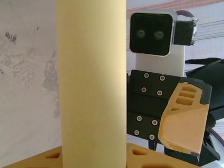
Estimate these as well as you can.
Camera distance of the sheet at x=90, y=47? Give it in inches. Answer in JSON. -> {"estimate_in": 2.3}
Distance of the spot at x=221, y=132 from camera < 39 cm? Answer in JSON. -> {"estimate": false}
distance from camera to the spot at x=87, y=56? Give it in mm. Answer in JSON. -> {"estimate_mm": 60}
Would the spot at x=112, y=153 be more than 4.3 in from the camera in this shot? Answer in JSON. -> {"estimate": false}
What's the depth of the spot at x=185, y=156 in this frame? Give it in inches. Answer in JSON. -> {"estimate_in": 8.7}
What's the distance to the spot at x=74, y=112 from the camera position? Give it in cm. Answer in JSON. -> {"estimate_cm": 6.2}
